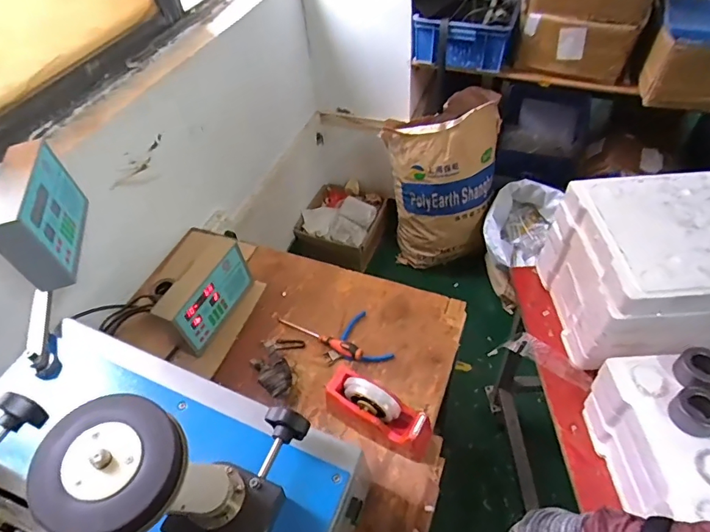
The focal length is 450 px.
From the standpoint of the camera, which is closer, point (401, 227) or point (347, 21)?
point (347, 21)

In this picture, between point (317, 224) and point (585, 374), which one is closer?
point (585, 374)

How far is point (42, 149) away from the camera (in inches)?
30.82

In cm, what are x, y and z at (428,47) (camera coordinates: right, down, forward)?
(23.1, -68.7, 141.9)

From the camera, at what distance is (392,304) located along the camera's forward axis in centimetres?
102.6

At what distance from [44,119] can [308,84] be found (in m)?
0.966

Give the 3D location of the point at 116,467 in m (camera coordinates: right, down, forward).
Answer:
(-0.228, 0.193, 0.432)

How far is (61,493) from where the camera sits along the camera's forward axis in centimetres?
41.7

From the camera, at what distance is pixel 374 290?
1088mm

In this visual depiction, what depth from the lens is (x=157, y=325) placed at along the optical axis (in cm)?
102.7

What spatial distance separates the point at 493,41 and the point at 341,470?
1.251m

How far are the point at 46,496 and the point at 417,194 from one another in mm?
1380

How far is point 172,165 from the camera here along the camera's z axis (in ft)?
3.755

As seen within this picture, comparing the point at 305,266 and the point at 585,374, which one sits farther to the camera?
the point at 305,266

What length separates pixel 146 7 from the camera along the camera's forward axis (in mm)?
1052

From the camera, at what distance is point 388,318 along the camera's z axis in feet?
3.355

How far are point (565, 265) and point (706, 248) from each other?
232 millimetres

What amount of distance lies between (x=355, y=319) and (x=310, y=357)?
133mm

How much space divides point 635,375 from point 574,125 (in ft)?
5.307

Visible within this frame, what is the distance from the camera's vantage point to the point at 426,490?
79.7 centimetres

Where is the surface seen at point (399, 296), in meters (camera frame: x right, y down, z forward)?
(0.101, 0.070, 1.027)

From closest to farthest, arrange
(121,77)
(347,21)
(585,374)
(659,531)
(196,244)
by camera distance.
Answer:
1. (659,531)
2. (585,374)
3. (121,77)
4. (196,244)
5. (347,21)

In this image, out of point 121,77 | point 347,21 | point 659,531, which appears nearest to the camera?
point 659,531
